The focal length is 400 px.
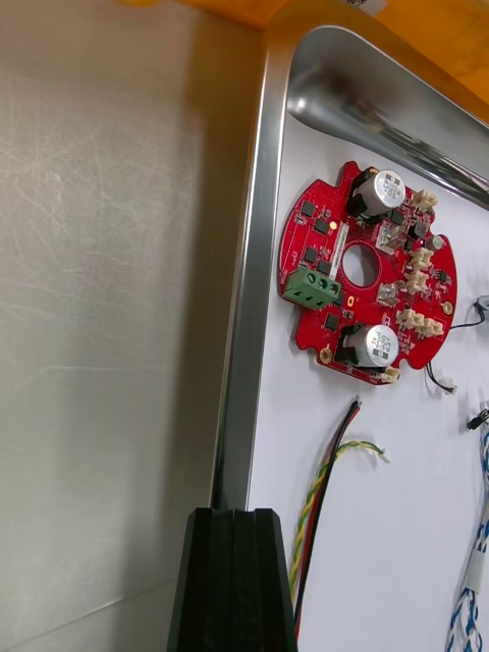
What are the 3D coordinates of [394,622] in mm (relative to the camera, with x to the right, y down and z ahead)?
(73, 137, 183)

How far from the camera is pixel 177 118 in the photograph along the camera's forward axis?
13.5 cm

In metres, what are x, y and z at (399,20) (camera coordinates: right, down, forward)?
(0.062, -0.115, 0.150)

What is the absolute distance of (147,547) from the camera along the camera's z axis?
0.126m

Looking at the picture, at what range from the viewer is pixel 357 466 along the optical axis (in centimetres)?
17.3

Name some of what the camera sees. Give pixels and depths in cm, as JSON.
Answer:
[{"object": "circuit board", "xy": [368, 270], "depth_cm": 17.2}]

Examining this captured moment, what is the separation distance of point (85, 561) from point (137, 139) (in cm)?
13.0

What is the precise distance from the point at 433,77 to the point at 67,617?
0.232 m

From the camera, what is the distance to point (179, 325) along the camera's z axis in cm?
13.4

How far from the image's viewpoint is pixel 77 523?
116 mm

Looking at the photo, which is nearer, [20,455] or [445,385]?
[20,455]

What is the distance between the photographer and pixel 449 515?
20.5 cm

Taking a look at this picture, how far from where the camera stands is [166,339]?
13.1cm

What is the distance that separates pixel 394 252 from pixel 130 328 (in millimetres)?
121

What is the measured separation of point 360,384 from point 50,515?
126mm

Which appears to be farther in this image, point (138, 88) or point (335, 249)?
point (335, 249)

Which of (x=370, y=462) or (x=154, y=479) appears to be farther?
(x=370, y=462)

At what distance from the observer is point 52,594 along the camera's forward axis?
4.41 inches
